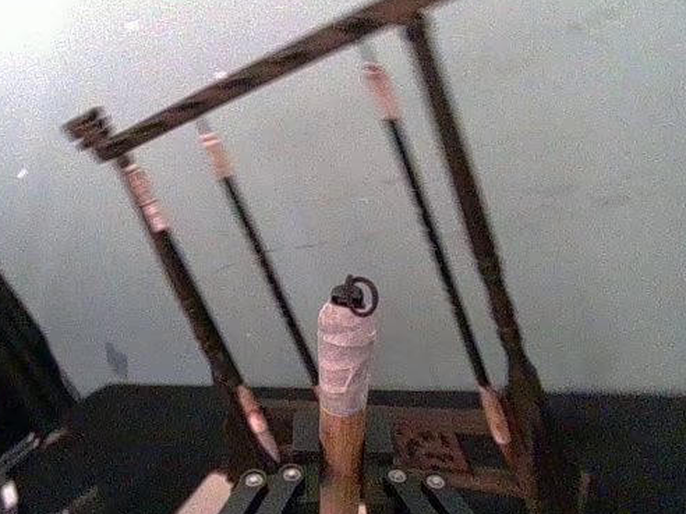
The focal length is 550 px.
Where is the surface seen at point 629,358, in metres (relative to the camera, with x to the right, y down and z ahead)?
(0.229, 0.082, 0.451)

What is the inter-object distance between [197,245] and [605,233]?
1.440 ft

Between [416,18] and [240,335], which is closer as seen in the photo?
[416,18]

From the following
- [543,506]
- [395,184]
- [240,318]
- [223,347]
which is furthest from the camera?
[240,318]

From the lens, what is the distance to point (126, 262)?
745mm

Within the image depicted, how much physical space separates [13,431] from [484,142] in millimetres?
990

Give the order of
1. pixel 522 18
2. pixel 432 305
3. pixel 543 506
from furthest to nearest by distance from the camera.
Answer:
1. pixel 432 305
2. pixel 522 18
3. pixel 543 506

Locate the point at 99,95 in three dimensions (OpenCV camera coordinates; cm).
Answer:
(-27.9, -18.5, 61.1)

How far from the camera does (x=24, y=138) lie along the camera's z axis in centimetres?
72.5

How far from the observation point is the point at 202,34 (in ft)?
1.648

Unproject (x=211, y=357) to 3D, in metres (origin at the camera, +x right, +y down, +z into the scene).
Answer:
(-0.109, 0.083, 0.448)

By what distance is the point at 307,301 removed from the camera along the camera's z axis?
1.979ft

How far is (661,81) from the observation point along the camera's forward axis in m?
0.352

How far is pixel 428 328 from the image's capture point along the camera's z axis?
537 mm

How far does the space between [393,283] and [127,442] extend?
43.4 centimetres

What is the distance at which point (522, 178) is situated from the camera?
1.394 feet

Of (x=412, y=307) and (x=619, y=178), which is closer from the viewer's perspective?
(x=619, y=178)

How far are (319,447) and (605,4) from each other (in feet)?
1.100

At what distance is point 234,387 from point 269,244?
195 mm

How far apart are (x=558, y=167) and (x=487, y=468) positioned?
0.217 meters

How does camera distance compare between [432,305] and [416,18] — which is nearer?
[416,18]

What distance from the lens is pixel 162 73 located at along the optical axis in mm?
549

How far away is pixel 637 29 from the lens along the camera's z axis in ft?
1.133
